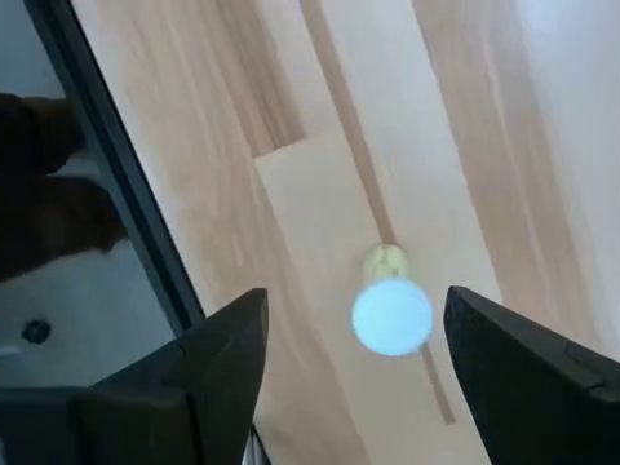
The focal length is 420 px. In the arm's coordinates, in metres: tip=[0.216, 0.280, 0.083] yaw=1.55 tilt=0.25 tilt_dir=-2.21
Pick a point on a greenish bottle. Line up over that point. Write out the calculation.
Greenish bottle: at (392, 314)
Where the gripper would land: (380, 235)
Gap right in the image ≈ 0.008 m
Gap up in the image ≈ -0.012 m
Image right, in the arm's axes = (cos(yaw), sin(yaw)) = (cos(1.55), sin(1.55)) = (0.021, 1.000)
Image up, in the arm's axes = (-sin(yaw), cos(yaw)) = (-1.000, 0.021)
Move = gap right × image right + gap up × image up = 0.008 × (0.021, 1.000) + (-0.012) × (-1.000, 0.021) = (0.012, 0.008) m
Goal = tip + move = (0.216, 0.280) + (0.012, 0.008) = (0.228, 0.288) m
Distance to move = √(0.012² + 0.008²) = 0.014 m
Already lined up (within 0.02 m)? 0.014 < 0.02, so yes
